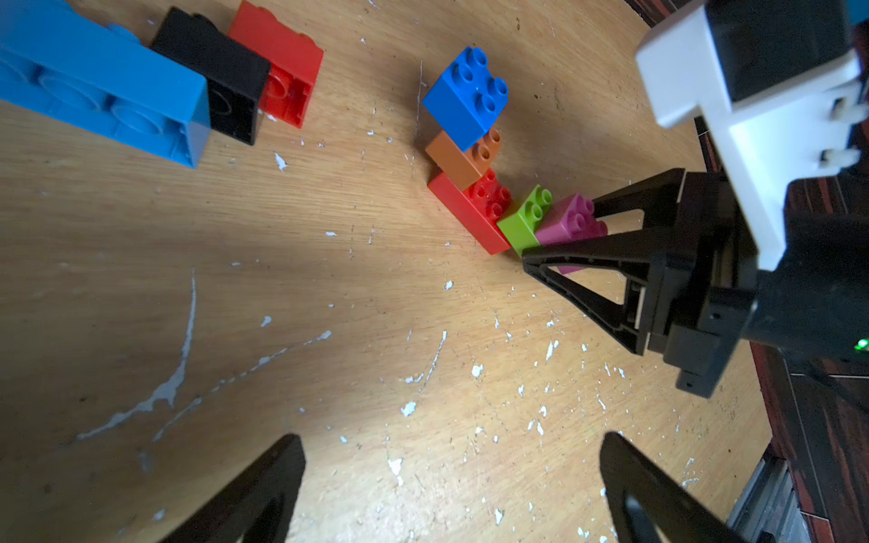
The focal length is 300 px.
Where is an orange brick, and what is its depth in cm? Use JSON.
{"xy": [463, 166], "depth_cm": 17.3}
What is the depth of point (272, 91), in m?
0.136
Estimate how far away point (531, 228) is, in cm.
18.2
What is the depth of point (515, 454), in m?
0.199
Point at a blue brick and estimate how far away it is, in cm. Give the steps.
Pixel: (466, 100)
Opposite edges: (439, 124), (491, 77)
Size in the image = √((491 − 439)² + (124 − 77)²) = 70 px
Real size ≈ 3.5 cm
Depth = focal length × real size ÷ size in the image = 300 × 3.5 ÷ 70 = 15.0 cm
